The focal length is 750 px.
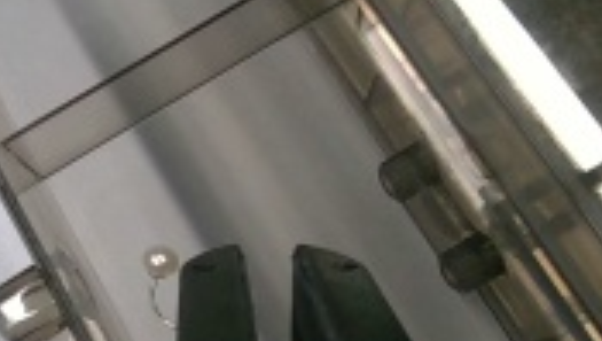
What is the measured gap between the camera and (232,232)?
7.53 inches

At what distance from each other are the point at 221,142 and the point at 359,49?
42mm

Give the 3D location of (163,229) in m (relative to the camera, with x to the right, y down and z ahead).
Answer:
(-0.036, 0.015, 0.190)

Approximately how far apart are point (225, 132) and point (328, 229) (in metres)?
0.04

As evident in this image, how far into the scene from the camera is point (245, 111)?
0.20 meters

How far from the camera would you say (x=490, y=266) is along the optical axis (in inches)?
6.94

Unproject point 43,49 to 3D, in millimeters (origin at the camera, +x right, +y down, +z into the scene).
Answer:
(-72, -33, 204)

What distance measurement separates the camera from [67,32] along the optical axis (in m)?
0.21

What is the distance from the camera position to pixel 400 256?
19.2 centimetres

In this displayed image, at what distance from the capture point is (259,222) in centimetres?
19.3

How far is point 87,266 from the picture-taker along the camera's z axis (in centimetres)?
18.6

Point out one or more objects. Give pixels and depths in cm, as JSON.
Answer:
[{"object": "small bead", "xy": [159, 256], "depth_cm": 18.8}]

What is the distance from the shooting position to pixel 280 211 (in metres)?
0.19

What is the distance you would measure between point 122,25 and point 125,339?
8.7 centimetres
